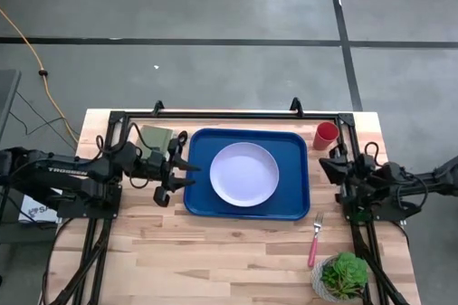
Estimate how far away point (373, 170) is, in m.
0.738
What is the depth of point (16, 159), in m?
0.728
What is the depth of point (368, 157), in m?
0.761
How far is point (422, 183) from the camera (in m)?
0.837
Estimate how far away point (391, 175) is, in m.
0.755
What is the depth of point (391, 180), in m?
0.760
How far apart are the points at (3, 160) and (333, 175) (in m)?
0.850
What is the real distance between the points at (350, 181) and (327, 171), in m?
0.072
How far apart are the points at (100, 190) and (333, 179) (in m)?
0.706
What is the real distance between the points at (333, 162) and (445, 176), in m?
0.347
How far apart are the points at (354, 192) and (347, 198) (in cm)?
2.4
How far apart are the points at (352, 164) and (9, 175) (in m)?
0.885
